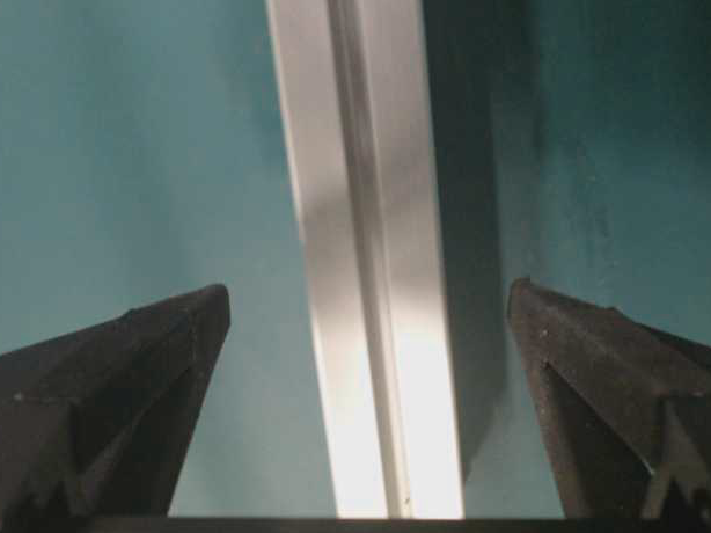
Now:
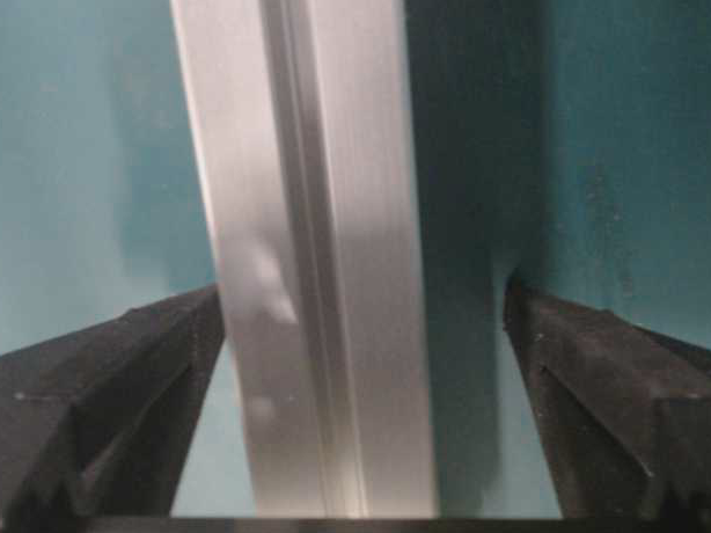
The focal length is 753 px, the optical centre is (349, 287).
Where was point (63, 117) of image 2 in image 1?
[158, 106]
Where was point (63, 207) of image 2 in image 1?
[157, 176]
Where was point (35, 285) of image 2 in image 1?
[134, 237]
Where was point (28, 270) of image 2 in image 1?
[129, 226]
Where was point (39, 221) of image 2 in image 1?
[139, 187]
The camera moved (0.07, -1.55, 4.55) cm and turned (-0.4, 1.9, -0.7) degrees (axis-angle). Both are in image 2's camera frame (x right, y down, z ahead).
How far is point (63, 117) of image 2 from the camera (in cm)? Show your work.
Same point in image 1: (158, 106)
Lens distortion: small
Without the rotation = (158, 106) rotated by (0.4, -1.9, 0.7) degrees = (133, 96)
Shift in x = 133 − 63 = 70 px
Pixels from centre = 133 − 349 = -216 px
Depth = (focal length × move right − pixels from centre × move ahead) / shift = (753 × 0.07 − (-216) × 4.55) / 70 = (52.71 − (-982.8)) / 70 = 1035.51 / 70 = 14.8 cm
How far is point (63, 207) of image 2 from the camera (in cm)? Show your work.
Same point in image 1: (157, 176)
Lens distortion: small
Without the rotation = (157, 176) rotated by (0.4, -1.9, 0.7) degrees = (131, 167)
Shift in x = 131 − 63 = 68 px
Pixels from centre = 131 − 349 = -218 px
Depth = (focal length × move right − pixels from centre × move ahead) / shift = (753 × 0.07 − (-218) × 4.55) / 68 = (52.71 − (-991.9)) / 68 = 1044.61 / 68 = 15.4 cm
